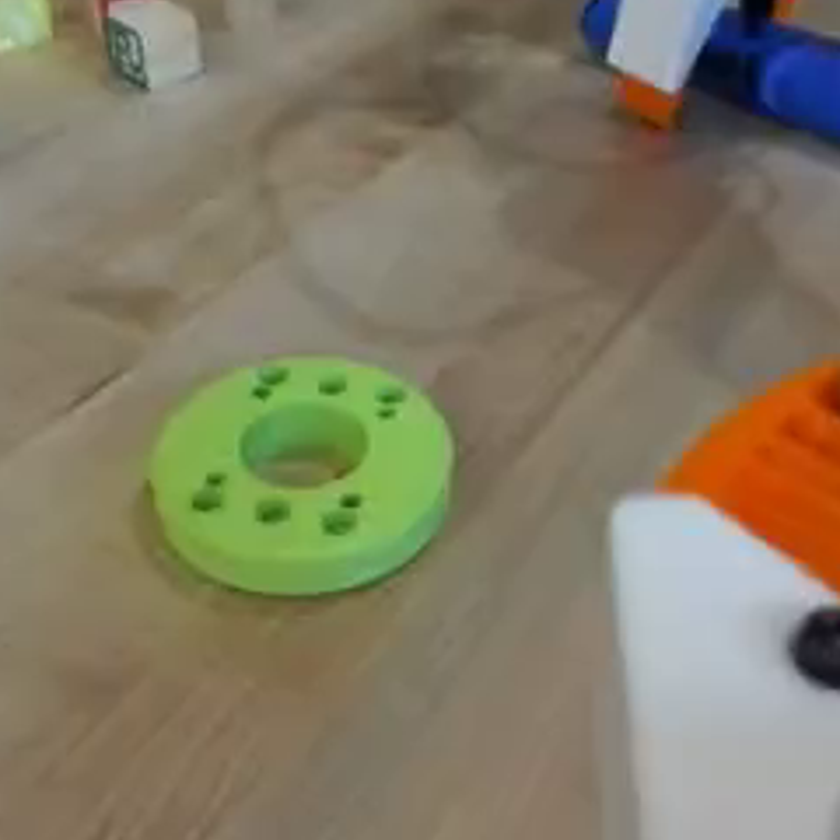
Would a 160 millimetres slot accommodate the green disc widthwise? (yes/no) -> Yes
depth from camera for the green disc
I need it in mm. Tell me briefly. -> Roughly 398 millimetres from the viewpoint.
